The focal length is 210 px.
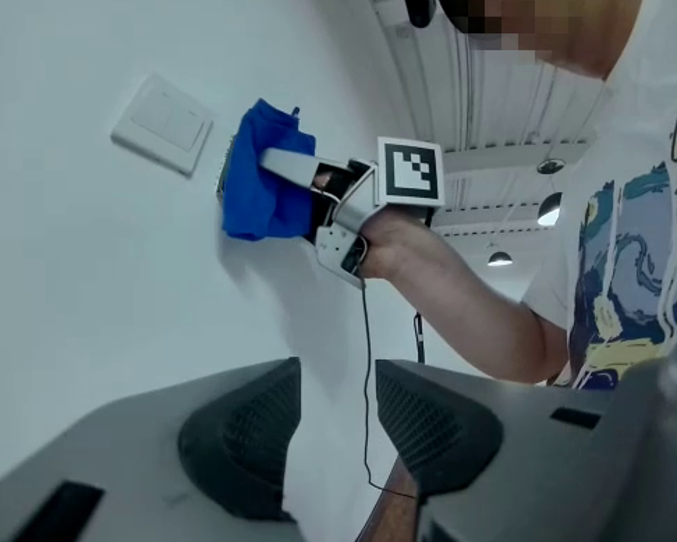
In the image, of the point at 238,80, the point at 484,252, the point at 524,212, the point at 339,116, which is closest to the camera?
the point at 238,80

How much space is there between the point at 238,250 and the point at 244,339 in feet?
0.326

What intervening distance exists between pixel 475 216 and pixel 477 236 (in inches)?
17.95

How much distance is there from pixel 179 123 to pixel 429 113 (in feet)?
8.240

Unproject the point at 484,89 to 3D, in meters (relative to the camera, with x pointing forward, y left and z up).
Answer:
(1.343, -1.391, 1.682)

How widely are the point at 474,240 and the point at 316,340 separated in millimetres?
3872

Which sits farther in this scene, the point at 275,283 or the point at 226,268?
the point at 275,283

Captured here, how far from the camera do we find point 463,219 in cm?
305.9

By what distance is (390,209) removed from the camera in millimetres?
194

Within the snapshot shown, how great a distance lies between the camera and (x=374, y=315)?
53.1 cm

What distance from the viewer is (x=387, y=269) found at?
20.8 cm

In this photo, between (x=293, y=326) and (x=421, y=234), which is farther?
(x=293, y=326)

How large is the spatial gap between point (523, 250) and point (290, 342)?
13.441 feet

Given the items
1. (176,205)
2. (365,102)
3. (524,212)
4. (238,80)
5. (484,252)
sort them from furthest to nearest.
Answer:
1. (484,252)
2. (524,212)
3. (365,102)
4. (238,80)
5. (176,205)

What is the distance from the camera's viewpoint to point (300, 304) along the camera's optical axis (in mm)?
302

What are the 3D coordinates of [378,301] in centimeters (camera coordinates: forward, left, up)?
(55.9, -10.7, -8.3)

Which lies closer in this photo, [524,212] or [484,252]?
[524,212]

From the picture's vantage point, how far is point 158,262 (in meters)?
0.145

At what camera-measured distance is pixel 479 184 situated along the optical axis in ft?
7.798

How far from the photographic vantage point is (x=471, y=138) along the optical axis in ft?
6.469

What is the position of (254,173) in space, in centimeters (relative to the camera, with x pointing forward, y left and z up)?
(19.1, 8.5, 9.8)

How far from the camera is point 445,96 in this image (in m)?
1.548

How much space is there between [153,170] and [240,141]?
3.40 inches
